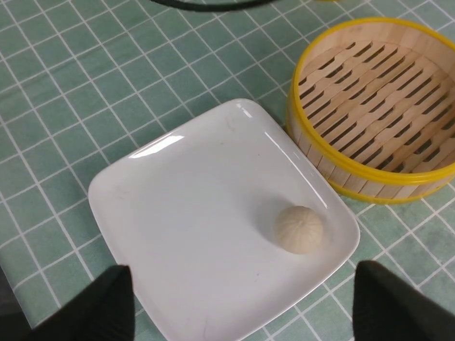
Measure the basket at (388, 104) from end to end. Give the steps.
Real span ≈ 22.8 cm
Edge pixels: (321, 35), (452, 177)
Apparent span = sqrt((452 - 321)^2 + (177 - 35)^2) = 193 px
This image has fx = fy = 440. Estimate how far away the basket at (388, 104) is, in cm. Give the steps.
Distance from the camera = focal length * real span / apparent span = 440 * 22.8 / 193 = 52.0 cm
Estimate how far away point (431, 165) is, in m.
0.505
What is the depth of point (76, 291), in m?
0.474
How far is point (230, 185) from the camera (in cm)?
52.3
